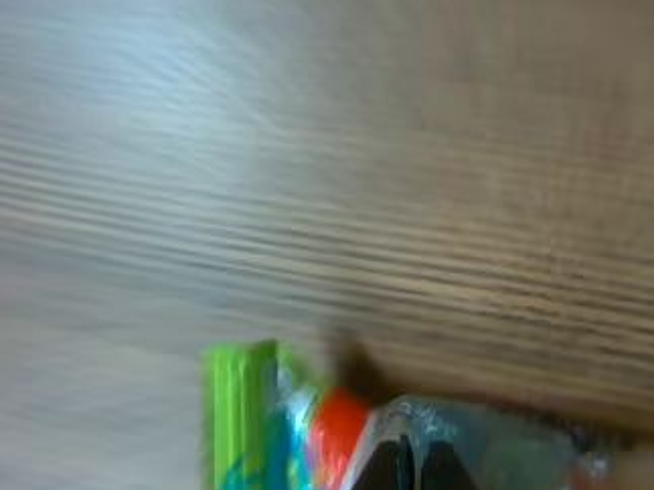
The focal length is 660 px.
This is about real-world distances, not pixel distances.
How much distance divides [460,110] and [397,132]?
0.47 inches

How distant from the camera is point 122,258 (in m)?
0.135

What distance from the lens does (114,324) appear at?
0.448ft

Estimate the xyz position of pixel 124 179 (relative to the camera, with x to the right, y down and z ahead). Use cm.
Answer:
(-3.8, -1.3, 13.3)

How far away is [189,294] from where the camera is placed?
131 millimetres

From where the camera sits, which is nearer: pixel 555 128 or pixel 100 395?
pixel 555 128

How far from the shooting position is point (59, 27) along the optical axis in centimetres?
13.3

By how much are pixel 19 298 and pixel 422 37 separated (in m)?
0.096

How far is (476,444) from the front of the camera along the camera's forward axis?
4.44 inches

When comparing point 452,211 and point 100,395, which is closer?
point 452,211

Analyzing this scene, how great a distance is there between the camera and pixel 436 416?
4.68 inches

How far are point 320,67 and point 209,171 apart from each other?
29 millimetres

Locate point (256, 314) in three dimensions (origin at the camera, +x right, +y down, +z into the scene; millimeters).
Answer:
(-13, 13, 128)

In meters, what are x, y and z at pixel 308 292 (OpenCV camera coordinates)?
(-0.003, 0.009, 0.124)

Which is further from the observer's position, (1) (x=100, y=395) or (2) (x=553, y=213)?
(1) (x=100, y=395)

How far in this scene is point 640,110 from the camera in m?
0.104

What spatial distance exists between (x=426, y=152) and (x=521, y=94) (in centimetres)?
1.9

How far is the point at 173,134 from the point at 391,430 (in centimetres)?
6.8

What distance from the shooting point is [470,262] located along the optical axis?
0.378ft

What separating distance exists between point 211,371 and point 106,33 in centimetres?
6.7

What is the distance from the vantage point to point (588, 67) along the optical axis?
0.106 metres
